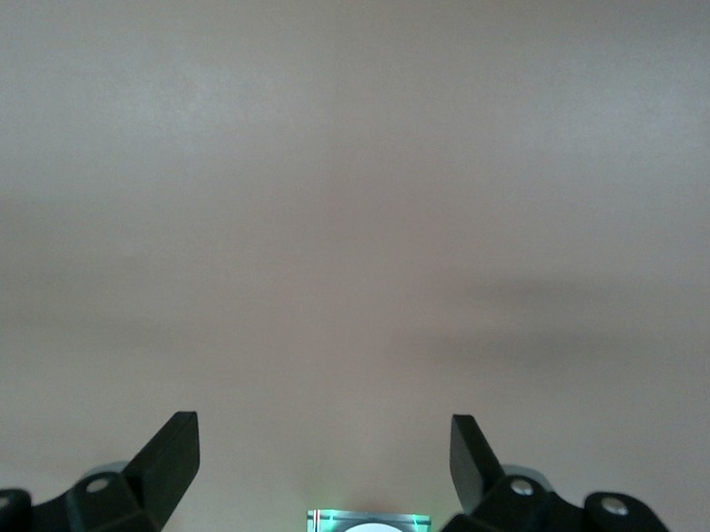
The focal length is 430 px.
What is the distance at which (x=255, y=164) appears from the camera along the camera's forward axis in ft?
1.823

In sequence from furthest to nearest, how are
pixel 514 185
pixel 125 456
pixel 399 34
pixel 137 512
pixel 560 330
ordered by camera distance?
pixel 125 456, pixel 560 330, pixel 514 185, pixel 399 34, pixel 137 512

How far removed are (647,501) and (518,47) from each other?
691 millimetres

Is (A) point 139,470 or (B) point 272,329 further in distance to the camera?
(B) point 272,329

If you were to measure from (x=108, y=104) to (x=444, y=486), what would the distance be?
0.716m

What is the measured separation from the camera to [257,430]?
0.641 meters

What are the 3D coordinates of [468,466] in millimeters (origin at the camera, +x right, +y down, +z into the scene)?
(32, 58, 124)

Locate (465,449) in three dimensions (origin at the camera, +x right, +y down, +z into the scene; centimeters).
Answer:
(3.2, 5.4, 12.7)

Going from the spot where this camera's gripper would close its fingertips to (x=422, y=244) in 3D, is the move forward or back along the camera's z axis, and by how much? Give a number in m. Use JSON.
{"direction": "forward", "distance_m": 0.411}

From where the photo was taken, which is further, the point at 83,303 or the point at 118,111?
the point at 83,303

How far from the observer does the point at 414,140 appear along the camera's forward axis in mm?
546

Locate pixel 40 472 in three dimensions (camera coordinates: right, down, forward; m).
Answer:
(-0.494, 0.319, 0.663)

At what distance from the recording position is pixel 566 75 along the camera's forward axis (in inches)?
20.70

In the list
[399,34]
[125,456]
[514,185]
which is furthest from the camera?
[125,456]

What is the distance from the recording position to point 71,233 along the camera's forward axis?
0.579m

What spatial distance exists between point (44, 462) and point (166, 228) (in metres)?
0.429

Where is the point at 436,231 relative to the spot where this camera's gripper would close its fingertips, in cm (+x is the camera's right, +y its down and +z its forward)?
(11.5, -10.8, 40.7)

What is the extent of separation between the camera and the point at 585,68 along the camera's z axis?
52.4cm

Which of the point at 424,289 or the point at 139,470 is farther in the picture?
the point at 424,289

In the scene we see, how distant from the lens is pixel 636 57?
520 millimetres

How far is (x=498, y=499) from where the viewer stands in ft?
0.332

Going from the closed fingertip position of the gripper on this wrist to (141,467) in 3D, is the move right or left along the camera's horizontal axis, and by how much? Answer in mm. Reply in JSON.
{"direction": "left", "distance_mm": 47}

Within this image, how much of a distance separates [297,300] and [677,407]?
1.876 feet

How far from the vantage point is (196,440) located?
0.153 meters

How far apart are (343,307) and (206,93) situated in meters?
0.328

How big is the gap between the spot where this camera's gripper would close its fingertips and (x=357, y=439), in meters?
0.517

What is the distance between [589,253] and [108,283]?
661 millimetres
